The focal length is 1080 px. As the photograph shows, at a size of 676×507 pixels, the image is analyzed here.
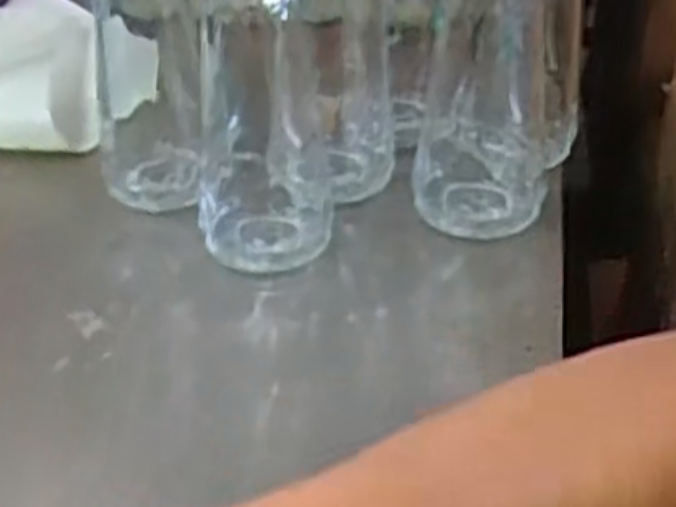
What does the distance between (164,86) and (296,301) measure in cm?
13.6

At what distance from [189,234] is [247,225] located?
0.123 ft

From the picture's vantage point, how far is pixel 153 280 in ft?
1.861

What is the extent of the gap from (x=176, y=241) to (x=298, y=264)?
0.235ft

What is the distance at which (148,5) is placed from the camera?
1.785ft

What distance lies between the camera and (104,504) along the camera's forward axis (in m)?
0.458

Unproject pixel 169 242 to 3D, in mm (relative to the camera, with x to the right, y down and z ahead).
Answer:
(-91, -6, 583)

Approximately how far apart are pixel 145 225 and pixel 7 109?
0.377 ft

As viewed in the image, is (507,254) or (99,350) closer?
(99,350)

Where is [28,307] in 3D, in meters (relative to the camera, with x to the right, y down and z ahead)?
(-0.154, 0.027, 0.532)

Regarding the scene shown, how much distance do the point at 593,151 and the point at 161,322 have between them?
0.620 m

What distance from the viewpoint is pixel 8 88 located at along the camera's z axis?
2.018ft

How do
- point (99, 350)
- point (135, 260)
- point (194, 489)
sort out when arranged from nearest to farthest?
point (194, 489) → point (99, 350) → point (135, 260)

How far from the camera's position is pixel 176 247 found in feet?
1.904

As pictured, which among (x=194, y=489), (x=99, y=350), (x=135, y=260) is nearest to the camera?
(x=194, y=489)

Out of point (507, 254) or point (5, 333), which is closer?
point (5, 333)

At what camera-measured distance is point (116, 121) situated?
1.918 feet

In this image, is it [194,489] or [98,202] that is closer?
[194,489]

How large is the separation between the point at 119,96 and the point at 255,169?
0.084 metres

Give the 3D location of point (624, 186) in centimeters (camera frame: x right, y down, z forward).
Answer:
(27.5, -6.5, 105.6)

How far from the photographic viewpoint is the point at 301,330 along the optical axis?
528 millimetres

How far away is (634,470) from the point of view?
25.9 cm

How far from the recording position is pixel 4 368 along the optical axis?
1.670 ft
